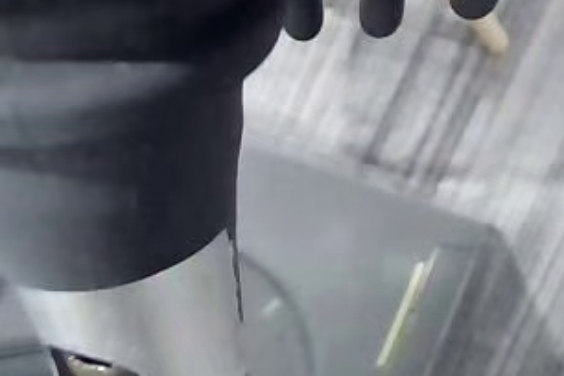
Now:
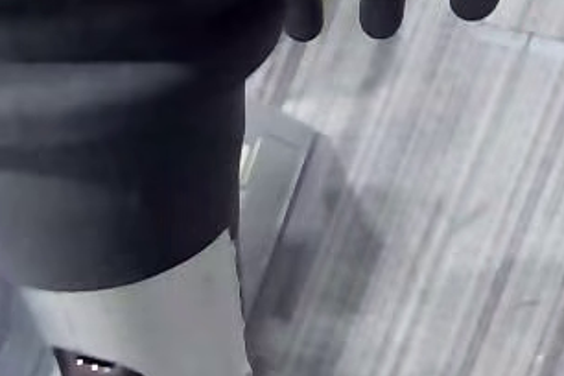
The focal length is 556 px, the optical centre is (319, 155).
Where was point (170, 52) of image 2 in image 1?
on the gripper
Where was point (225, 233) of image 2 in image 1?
on the gripper
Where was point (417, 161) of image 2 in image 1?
out of view
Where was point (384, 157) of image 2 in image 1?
out of view
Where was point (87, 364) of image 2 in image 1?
on the gripper
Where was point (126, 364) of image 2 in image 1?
on the gripper
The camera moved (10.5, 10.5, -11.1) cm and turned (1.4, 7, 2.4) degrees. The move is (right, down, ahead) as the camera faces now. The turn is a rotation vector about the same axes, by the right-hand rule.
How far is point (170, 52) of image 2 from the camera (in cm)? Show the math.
In image 1: it moves with the camera, so can't triangulate
Estimated depth ≈ 5.3 cm
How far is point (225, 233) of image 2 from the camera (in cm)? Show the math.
In image 1: it moves with the camera, so can't triangulate
Estimated depth ≈ 6.7 cm
